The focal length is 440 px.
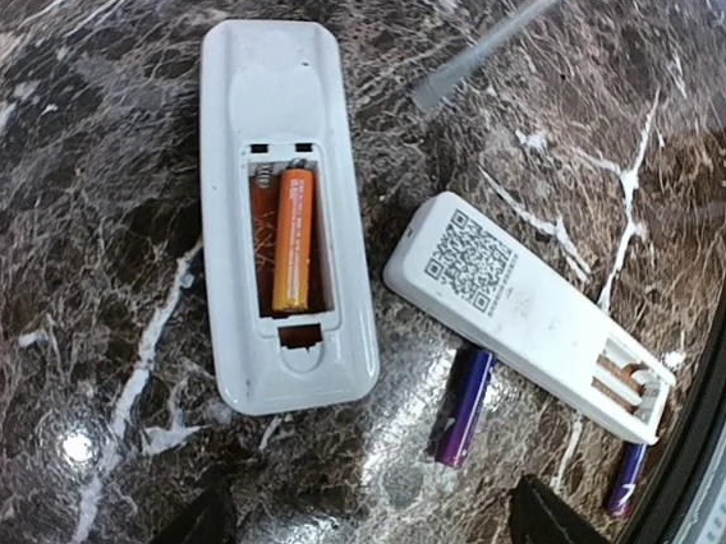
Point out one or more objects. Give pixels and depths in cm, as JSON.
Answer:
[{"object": "open remote", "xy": [274, 91], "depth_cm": 12.6}, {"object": "purple battery", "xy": [463, 404], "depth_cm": 14.8}, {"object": "table", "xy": [95, 155], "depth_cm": 12.7}]

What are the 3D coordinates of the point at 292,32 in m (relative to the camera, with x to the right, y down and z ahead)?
(-0.024, -0.082, 0.134)

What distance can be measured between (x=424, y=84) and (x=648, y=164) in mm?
147

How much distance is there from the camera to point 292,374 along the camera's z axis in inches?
4.60

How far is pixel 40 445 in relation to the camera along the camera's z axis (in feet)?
0.353

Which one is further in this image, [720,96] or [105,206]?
[720,96]

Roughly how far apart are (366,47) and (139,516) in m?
0.193

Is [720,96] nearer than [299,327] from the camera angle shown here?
No

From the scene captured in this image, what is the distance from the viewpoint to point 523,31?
197 mm

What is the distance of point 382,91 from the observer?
0.164 metres

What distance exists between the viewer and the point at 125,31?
0.135 m

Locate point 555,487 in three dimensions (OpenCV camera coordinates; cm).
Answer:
(8.3, 9.3, 16.1)

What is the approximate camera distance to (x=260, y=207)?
129mm

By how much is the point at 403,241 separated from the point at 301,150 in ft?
0.147

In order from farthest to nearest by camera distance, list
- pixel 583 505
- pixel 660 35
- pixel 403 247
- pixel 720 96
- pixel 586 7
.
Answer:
pixel 720 96 > pixel 660 35 > pixel 586 7 > pixel 583 505 > pixel 403 247

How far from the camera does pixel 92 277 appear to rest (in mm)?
122

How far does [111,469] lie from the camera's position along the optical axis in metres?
0.114
